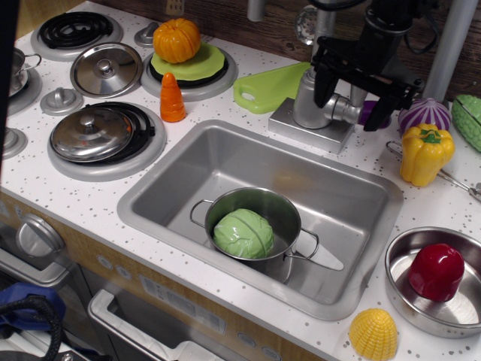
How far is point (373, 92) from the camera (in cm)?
42.6
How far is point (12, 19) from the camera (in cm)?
13.3
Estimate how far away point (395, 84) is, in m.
0.412
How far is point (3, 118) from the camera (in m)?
0.146
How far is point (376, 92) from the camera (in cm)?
42.4
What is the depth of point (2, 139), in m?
0.150
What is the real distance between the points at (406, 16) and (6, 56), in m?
0.315
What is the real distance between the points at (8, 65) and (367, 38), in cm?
31.5
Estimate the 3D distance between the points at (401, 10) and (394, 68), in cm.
6.7
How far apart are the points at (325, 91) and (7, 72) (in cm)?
34.6
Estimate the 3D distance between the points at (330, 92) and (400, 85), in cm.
7.5
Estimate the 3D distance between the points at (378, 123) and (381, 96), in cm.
3.0
